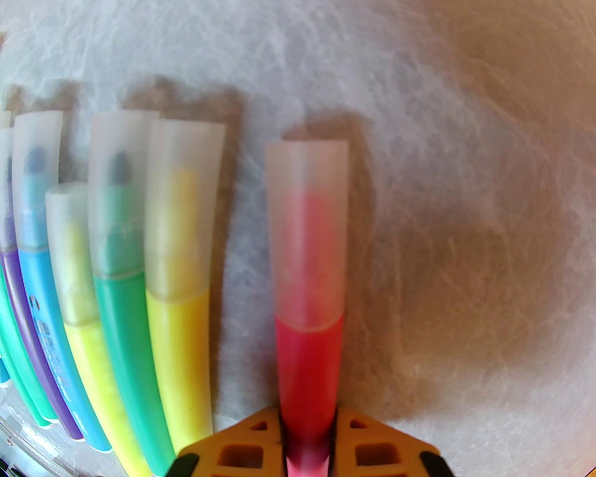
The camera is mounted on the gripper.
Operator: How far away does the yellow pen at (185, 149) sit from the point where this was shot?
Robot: 5.3 cm
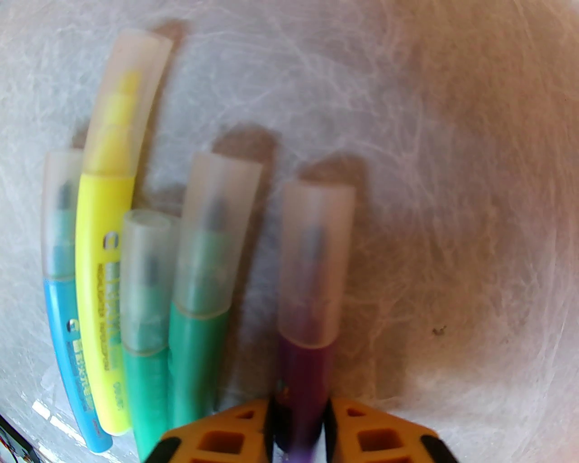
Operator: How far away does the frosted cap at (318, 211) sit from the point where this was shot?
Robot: 6.6 cm
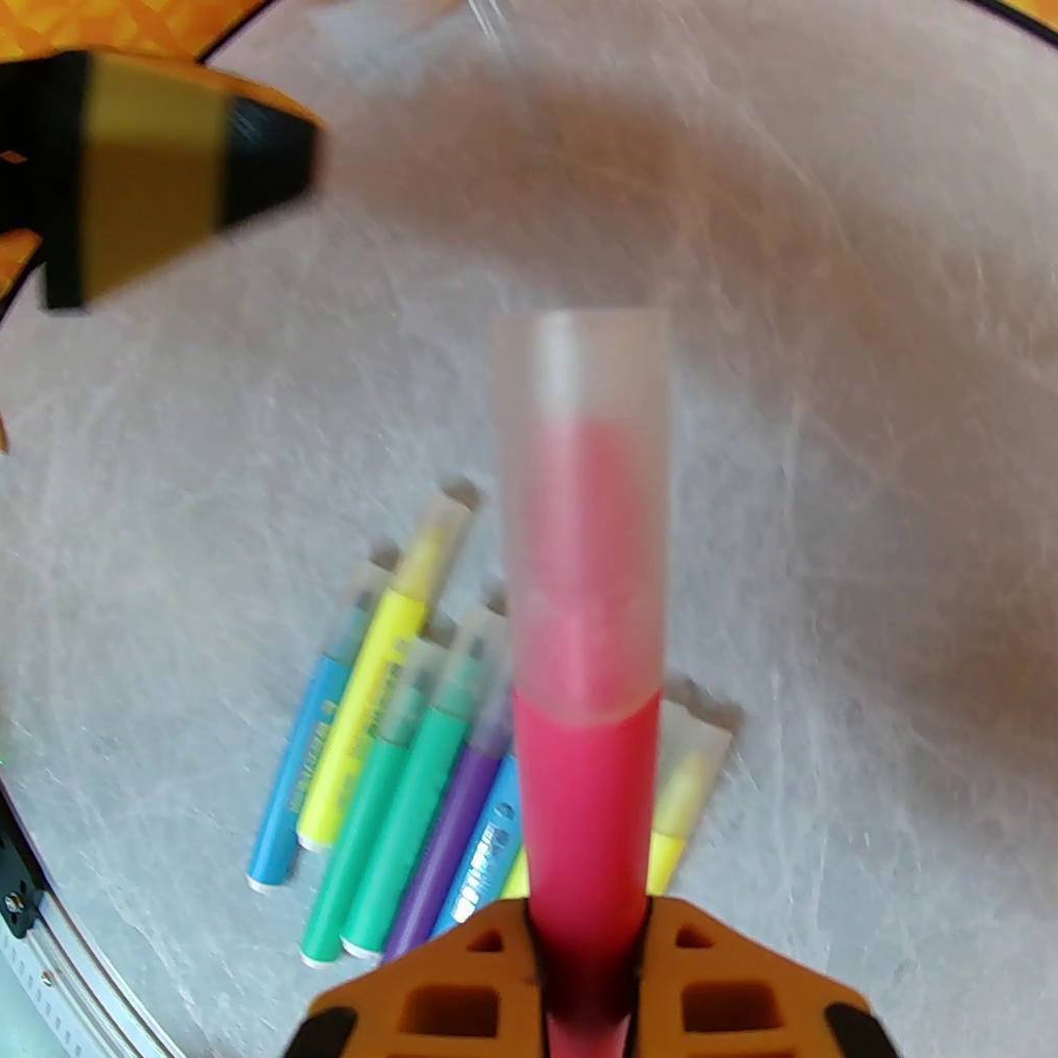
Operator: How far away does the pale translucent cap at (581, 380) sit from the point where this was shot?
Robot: 5.1 cm
